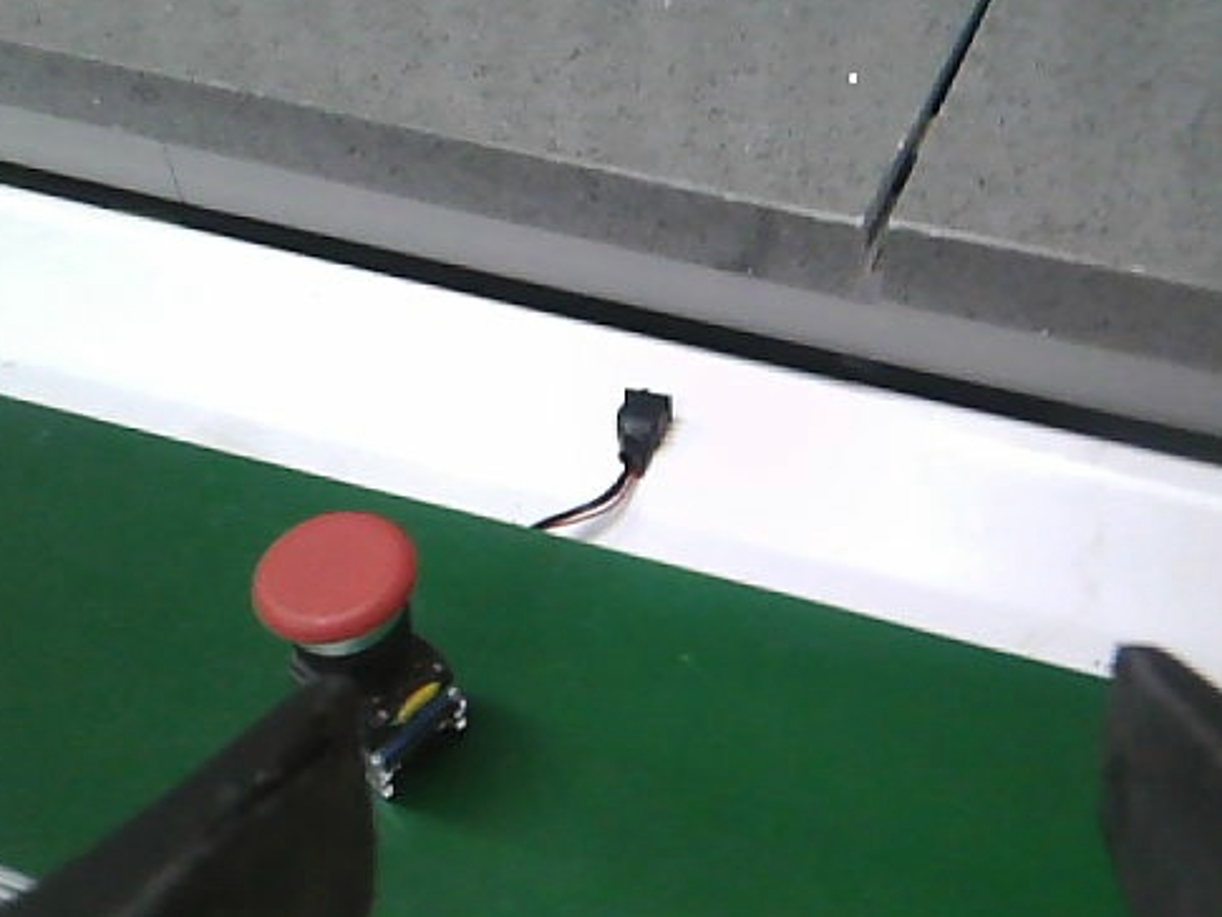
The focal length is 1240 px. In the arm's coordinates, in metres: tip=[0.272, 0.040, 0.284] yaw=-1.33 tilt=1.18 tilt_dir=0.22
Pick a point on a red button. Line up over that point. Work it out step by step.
Red button: at (333, 578)
Where the gripper would land: below the picture
Gap right in the picture: about -0.088 m
Gap up in the picture: about 0.117 m
Picture right, in the arm's axes = (cos(yaw), sin(yaw)) = (cos(-1.33), sin(-1.33)) = (0.238, -0.971)
Picture up, in the arm's axes = (-sin(yaw), cos(yaw)) = (0.971, 0.238)
Move = gap right * picture right + gap up * picture up = -0.088 * (0.238, -0.971) + 0.117 * (0.971, 0.238) = (0.093, 0.113) m
Goal = tip + move = (0.272, 0.040) + (0.093, 0.113) = (0.365, 0.153) m
Distance to move = sqrt(0.093^2 + 0.113^2) = 0.146 m
Already lined up (within 0.02 m)? 0.146 >= 0.02, so no
